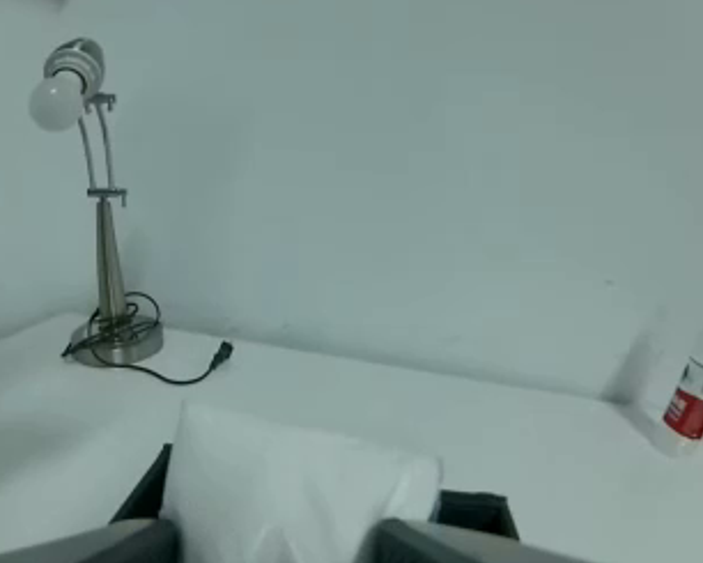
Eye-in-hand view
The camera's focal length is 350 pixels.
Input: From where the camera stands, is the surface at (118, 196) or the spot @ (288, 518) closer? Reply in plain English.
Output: That would be the spot @ (288, 518).
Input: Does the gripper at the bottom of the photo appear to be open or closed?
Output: Open
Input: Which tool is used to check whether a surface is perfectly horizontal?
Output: A spirit level
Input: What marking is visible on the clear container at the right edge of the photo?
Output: A red label
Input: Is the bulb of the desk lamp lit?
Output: No, the bulb is not lit.
